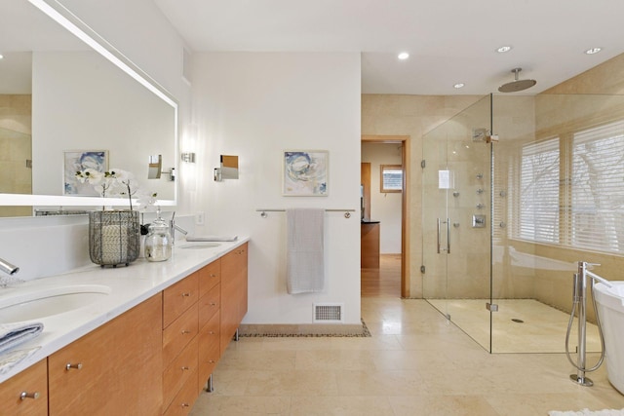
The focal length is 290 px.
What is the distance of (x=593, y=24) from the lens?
220cm

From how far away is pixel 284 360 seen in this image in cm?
212

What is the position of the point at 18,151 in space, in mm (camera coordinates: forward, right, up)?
(1095, -1120, 215)

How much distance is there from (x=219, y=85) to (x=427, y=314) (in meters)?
3.10

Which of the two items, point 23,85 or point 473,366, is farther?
point 473,366

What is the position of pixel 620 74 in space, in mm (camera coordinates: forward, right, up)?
(2648, 2844, 1231)

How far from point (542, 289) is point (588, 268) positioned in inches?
47.1

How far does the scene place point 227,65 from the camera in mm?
2619

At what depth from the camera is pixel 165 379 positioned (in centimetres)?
111

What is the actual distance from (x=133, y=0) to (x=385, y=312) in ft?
11.0

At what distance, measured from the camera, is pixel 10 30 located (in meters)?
1.06

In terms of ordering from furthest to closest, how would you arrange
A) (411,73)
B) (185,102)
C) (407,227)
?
1. (407,227)
2. (411,73)
3. (185,102)

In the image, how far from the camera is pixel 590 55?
2.65m

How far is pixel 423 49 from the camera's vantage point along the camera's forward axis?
101 inches

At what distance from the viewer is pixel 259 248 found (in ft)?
8.55

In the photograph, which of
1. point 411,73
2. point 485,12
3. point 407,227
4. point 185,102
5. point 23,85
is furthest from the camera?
point 407,227

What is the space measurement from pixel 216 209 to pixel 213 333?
47.7 inches

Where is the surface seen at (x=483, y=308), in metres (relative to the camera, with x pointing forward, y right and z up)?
(2.82, 1.68, -0.98)

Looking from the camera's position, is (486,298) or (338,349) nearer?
(338,349)

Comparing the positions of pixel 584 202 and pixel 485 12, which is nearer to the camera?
pixel 485 12

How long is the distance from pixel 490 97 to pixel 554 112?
3.51ft

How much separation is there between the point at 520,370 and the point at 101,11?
3420 mm

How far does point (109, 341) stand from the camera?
0.81 m
